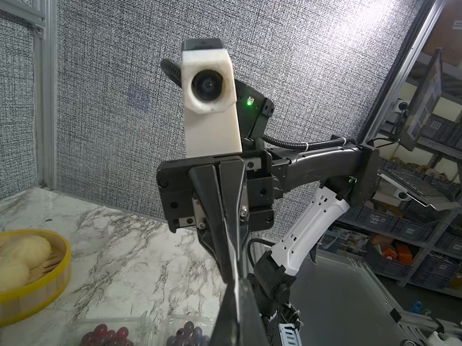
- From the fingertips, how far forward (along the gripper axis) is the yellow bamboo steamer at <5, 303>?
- Around 12.9 cm.
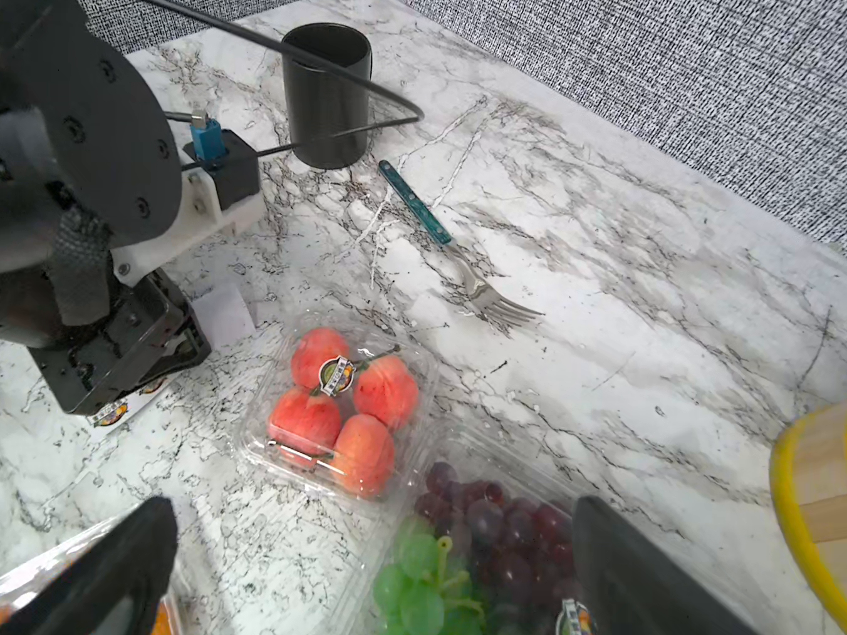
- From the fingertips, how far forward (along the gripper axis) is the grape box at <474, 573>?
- Around 5.3 cm.
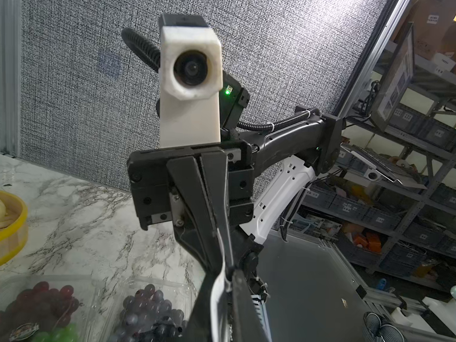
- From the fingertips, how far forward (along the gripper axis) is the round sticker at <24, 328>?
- Around 6.7 cm.
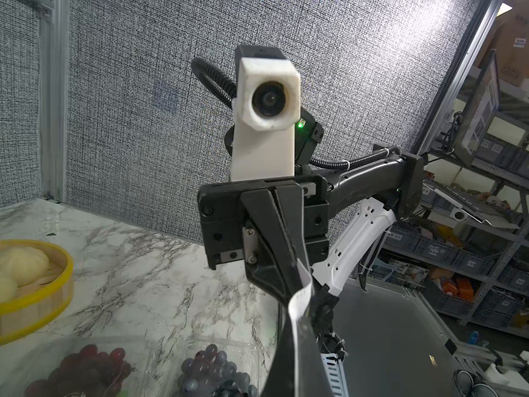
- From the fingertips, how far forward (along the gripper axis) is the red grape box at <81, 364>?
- Around 9.4 cm.
